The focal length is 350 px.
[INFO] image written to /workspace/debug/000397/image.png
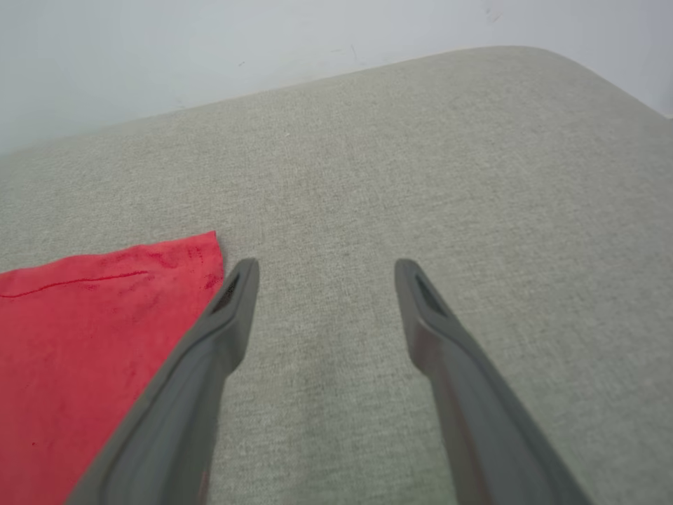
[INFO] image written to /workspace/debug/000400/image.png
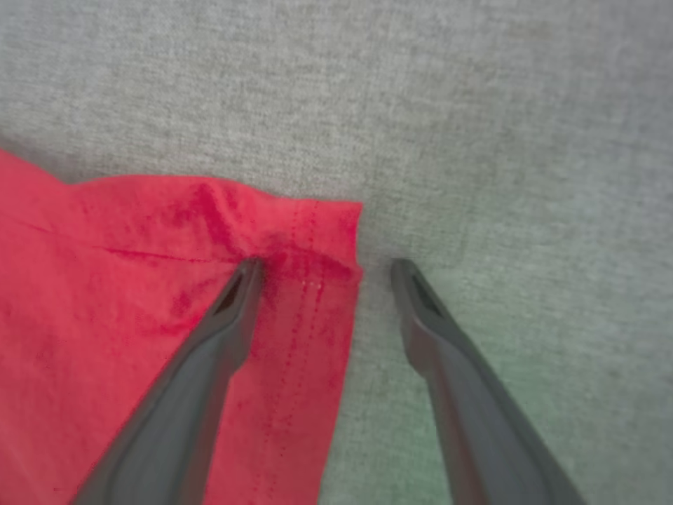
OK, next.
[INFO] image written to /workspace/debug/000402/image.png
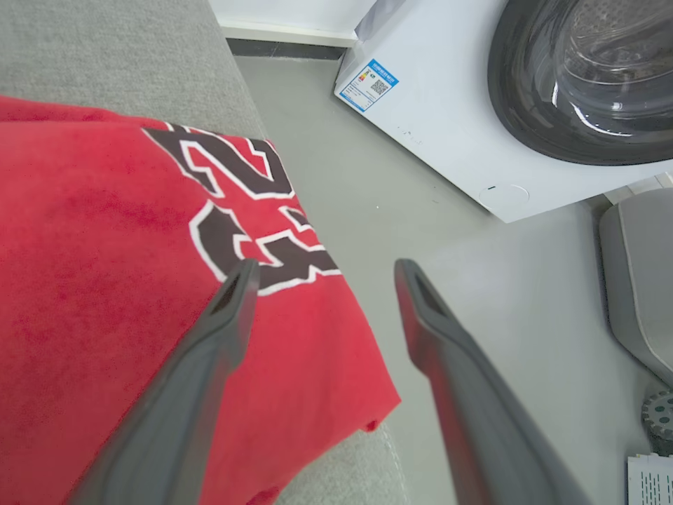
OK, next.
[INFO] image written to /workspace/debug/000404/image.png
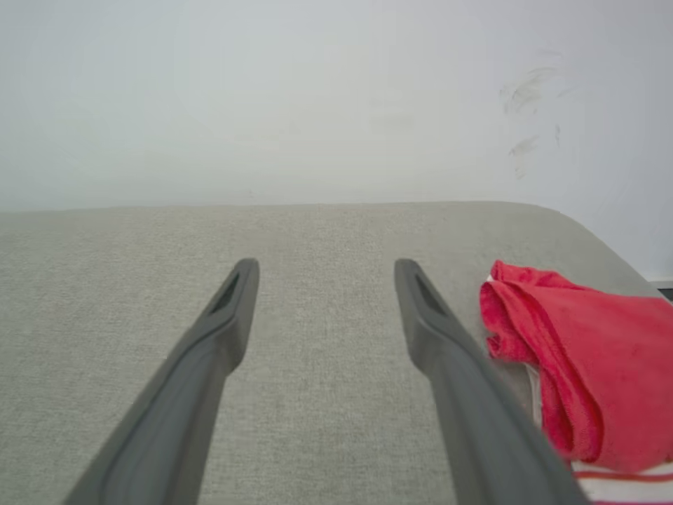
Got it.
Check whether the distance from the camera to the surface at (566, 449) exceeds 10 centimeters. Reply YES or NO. YES
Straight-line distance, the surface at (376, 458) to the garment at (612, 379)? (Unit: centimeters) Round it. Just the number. 13
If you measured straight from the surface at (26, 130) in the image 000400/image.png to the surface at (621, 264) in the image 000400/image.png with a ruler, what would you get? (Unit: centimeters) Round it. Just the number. 18
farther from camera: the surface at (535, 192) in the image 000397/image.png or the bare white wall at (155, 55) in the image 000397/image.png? bare white wall at (155, 55) in the image 000397/image.png
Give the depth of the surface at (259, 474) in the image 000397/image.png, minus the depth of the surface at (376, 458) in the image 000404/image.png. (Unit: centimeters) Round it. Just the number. -6
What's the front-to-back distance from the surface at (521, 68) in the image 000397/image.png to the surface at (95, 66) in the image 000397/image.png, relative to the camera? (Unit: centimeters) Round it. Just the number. 15
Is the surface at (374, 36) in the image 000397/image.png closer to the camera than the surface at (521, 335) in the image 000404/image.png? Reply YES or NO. NO
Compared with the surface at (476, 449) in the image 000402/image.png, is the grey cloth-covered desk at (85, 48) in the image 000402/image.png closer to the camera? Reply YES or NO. NO
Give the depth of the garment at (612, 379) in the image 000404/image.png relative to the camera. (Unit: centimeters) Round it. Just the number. 19
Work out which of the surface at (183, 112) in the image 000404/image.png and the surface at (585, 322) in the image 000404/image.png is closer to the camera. surface at (585, 322) in the image 000404/image.png
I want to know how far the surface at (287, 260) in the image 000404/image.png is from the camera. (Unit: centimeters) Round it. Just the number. 34
